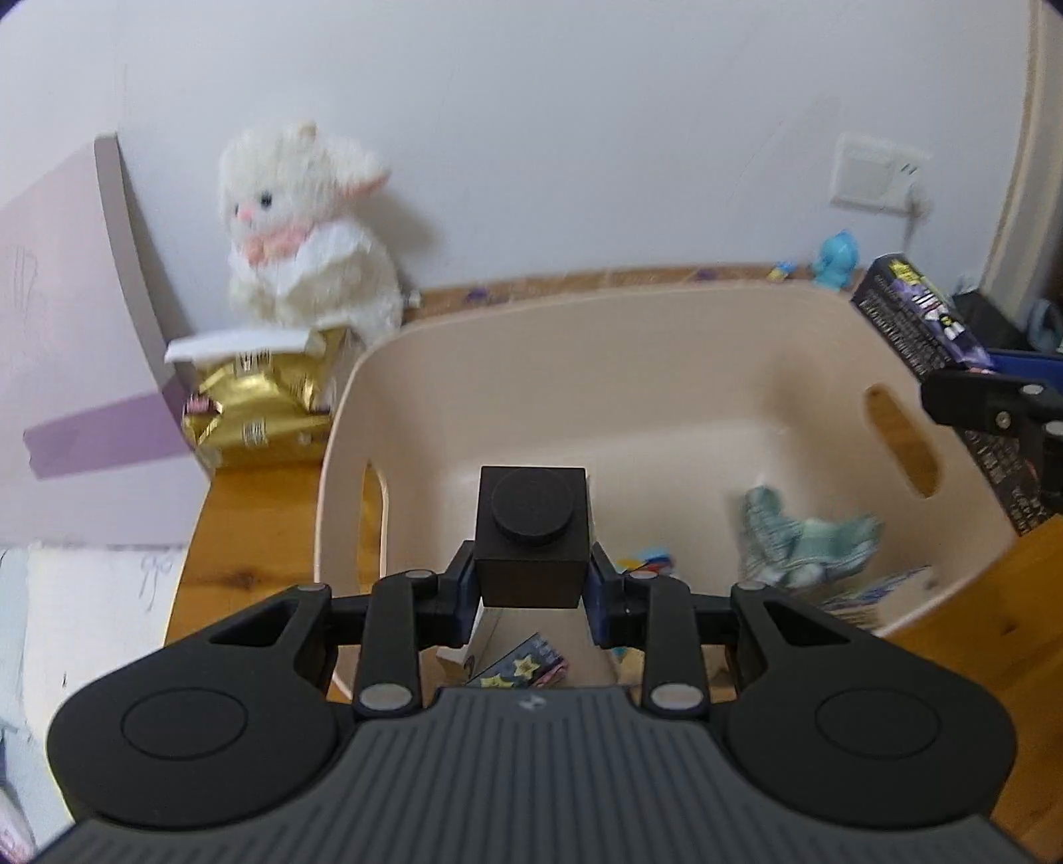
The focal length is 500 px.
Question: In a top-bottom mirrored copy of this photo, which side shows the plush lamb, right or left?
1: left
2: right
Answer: 1

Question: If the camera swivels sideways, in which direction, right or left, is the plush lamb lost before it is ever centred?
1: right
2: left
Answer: 1

